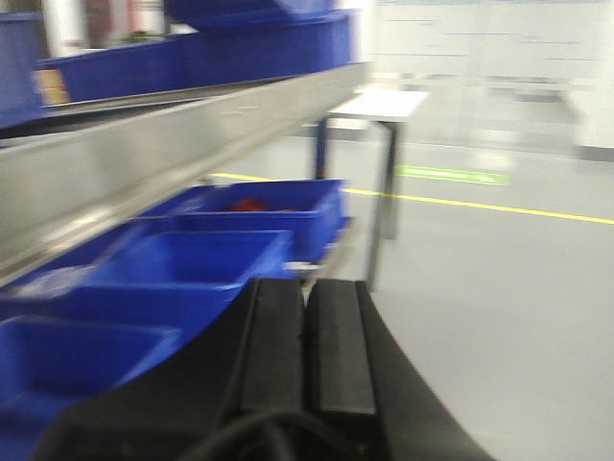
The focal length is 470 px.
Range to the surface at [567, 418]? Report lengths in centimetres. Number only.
145.8
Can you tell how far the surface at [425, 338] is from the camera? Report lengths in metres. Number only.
1.843
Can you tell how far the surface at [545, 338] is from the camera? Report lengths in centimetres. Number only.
181.4
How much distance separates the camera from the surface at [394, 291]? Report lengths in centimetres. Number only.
215.0
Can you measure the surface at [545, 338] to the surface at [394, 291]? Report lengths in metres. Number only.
0.612
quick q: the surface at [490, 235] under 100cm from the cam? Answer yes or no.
no
